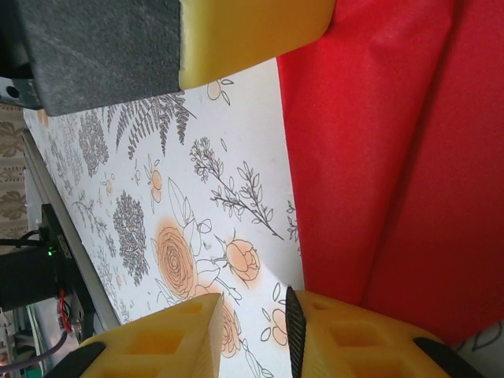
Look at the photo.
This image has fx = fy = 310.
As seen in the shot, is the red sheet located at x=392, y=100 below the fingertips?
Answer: no
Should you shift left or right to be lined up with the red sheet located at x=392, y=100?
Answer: right
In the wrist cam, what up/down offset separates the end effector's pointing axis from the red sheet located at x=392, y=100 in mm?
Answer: 61 up
